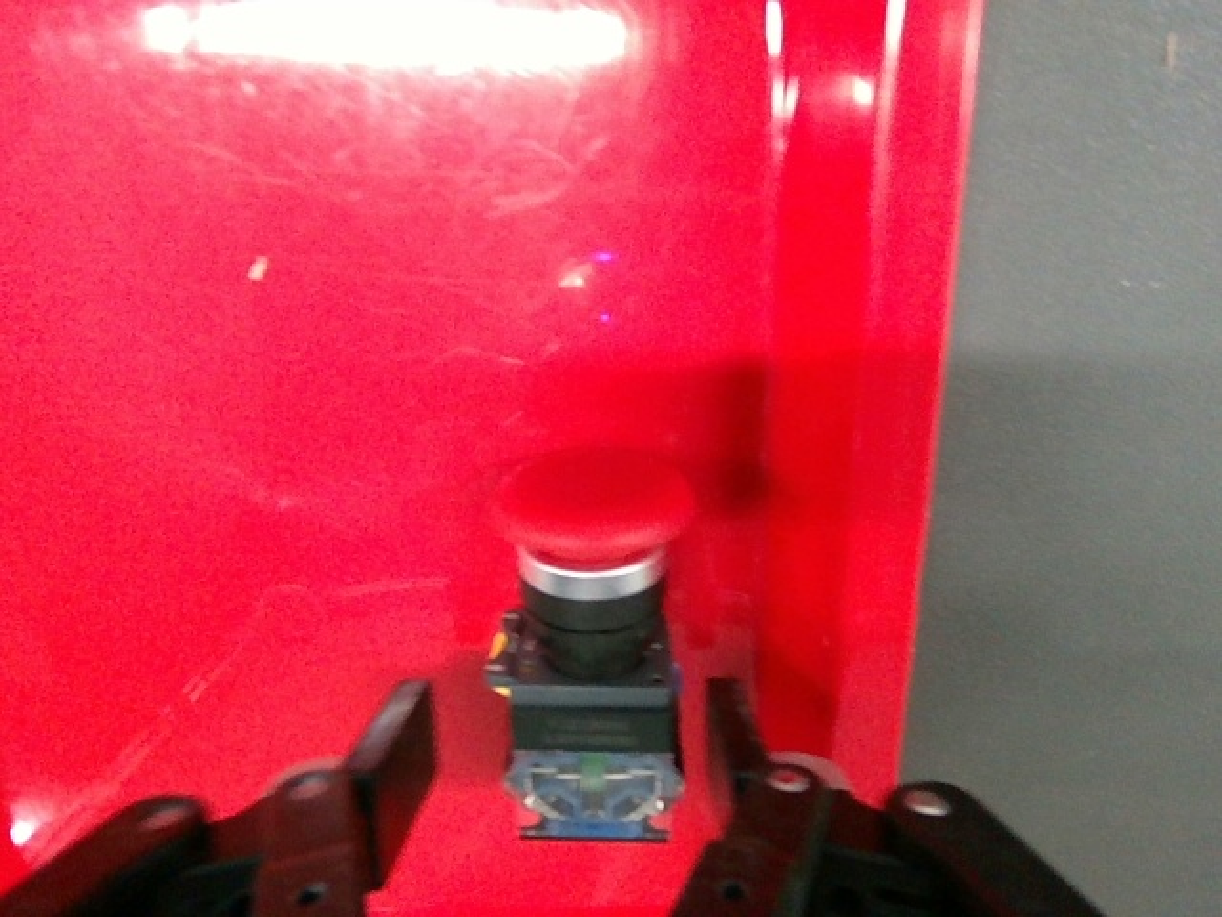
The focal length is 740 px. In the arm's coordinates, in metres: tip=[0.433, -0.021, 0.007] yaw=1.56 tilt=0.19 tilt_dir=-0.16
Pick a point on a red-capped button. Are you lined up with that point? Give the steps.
Red-capped button: pixel (587, 507)
Going straight down, the gripper lands at: (570, 746)
Error right in the image ≈ 0.006 m
Error up in the image ≈ 0.059 m
Image right, in the arm's axes = (cos(yaw), sin(yaw)) = (cos(1.56), sin(1.56)) = (0.011, 1.000)
Image up, in the arm's axes = (-sin(yaw), cos(yaw)) = (-1.000, 0.011)
Move = error right · image right + error up · image up = 0.006 · (0.011, 1.000) + 0.059 · (-1.000, 0.011) = (-0.059, 0.007) m
New position = tip + move = (0.433, -0.021) + (-0.059, 0.007) = (0.374, -0.014) m
Distance to move = √((-0.059)² + 0.007²) = 0.059 m
Lined up (within 0.02 m)? 0.059 ≥ 0.02, so no
